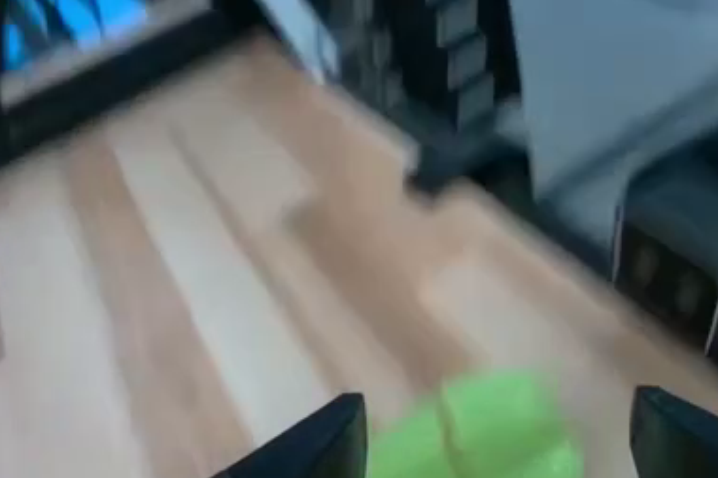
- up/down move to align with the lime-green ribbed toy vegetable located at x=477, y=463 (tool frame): down: 42 millimetres
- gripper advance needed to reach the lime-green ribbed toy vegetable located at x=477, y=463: 48 millimetres
